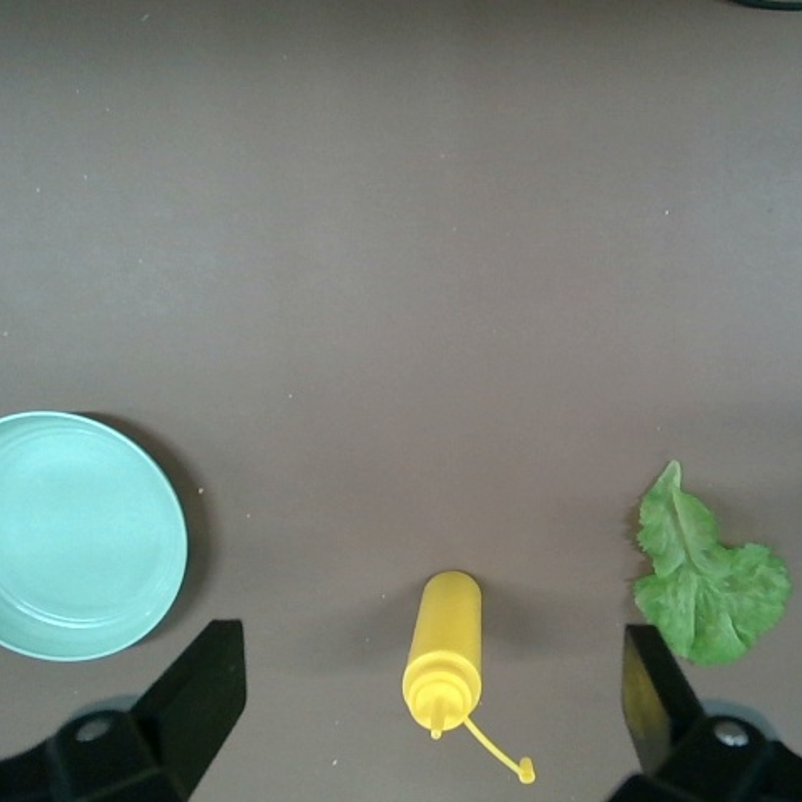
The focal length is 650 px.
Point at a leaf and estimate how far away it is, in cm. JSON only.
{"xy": [714, 597], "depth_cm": 51.2}
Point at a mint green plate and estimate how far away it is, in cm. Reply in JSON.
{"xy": [64, 522], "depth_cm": 50.9}
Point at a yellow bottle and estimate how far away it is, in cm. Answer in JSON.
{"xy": [441, 675], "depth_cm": 37.6}
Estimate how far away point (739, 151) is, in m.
0.472
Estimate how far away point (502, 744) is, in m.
0.540
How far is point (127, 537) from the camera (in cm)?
51.0
